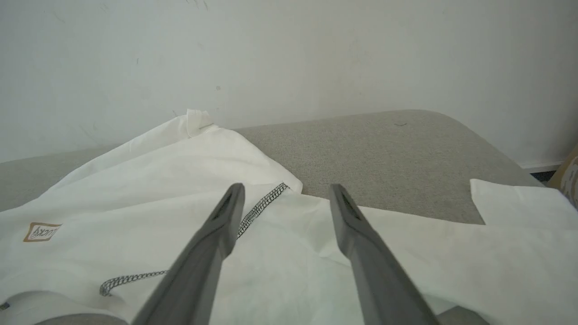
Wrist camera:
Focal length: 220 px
**Question:** From this vantage point, how far off is the surface at (477, 144)?
(1) 300 millimetres
(2) 99 millimetres
(3) 172 millimetres
**Answer:** (1) 300 millimetres

**Question:** Under 200 millimetres from the camera, the garment at (148, 180)?
(1) No
(2) Yes
**Answer:** (1) No

**Question:** depth from camera for the surface at (187, 136)
(1) 353 millimetres
(2) 553 millimetres
**Answer:** (1) 353 millimetres

**Question:** the depth at the surface at (73, 62)?
(1) 876 millimetres
(2) 464 millimetres
**Answer:** (2) 464 millimetres

**Question:** What distance is there between the garment at (148, 180) and the surface at (379, 109)?
(1) 83 millimetres
(2) 269 millimetres
(3) 482 millimetres
(4) 149 millimetres
**Answer:** (3) 482 millimetres

**Question:** For this image, is the camera closer to the surface at (379, 109) or not, when compared with the surface at (284, 245)?
(1) Yes
(2) No
**Answer:** (2) No

**Question:** Depth-wise, the surface at (140, 253) or the surface at (502, 35): which comes first?
(1) the surface at (140, 253)
(2) the surface at (502, 35)
**Answer:** (1) the surface at (140, 253)

